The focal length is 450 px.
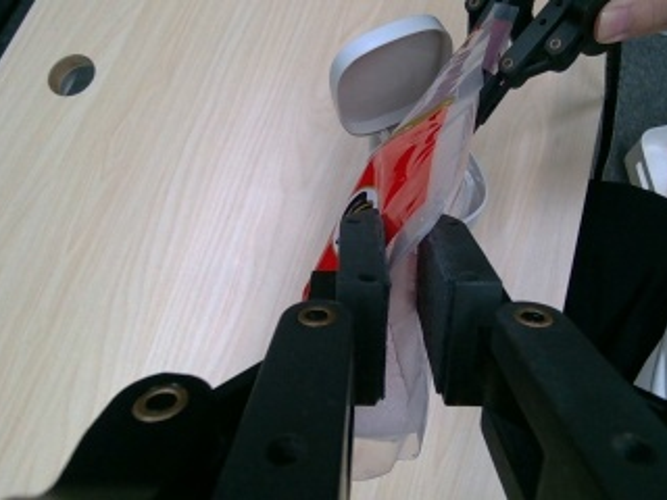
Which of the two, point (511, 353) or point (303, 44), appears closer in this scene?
point (511, 353)

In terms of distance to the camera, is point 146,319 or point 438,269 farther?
point 146,319

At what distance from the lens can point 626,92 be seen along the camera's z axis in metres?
1.055

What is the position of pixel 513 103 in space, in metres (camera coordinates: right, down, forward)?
(0.170, -0.138, 0.413)

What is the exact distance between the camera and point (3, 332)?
1.354 feet

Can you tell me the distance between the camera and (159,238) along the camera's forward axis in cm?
41.9

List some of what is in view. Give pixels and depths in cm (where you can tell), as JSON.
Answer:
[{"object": "pouch", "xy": [411, 196]}, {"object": "lid", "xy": [390, 69], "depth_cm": 25.7}]

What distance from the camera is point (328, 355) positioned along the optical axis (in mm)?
67

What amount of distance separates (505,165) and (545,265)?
0.317 feet

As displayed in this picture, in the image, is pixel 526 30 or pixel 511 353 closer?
pixel 511 353

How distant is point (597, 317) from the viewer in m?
0.426

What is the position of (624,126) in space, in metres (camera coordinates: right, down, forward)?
(0.700, -0.299, 1.032)

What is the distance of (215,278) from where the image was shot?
0.402m

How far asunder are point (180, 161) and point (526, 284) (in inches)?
13.08

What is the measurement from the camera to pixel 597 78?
0.409 meters

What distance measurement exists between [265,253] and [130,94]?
22.2 centimetres

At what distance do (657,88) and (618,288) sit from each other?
92.0 cm

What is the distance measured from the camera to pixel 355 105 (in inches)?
10.83
